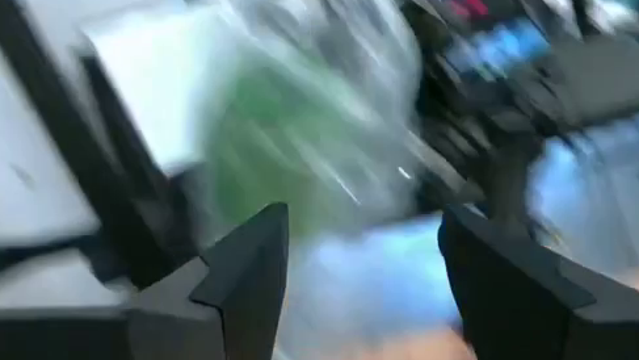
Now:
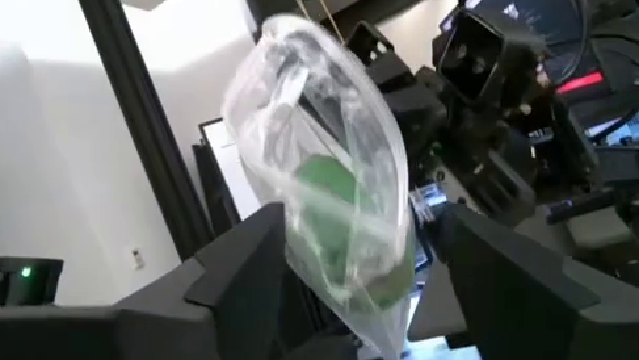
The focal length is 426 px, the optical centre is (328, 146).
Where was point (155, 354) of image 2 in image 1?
on the gripper
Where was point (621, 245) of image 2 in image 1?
[479, 152]
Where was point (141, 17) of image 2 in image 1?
out of view
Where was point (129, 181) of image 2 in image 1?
out of view
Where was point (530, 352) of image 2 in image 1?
on the gripper
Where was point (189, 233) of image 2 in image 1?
[80, 160]
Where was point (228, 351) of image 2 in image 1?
on the gripper
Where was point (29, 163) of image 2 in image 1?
out of view
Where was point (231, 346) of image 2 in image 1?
on the gripper
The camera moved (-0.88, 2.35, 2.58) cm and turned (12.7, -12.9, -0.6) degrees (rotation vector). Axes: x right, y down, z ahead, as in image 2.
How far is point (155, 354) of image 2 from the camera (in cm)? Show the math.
Match in image 1: it moves with the camera, so can't triangulate
Depth by eye ≈ 4.3 cm
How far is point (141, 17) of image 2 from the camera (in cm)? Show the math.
Match in image 1: out of view, so can't triangulate
Depth by eye ≈ 336.8 cm
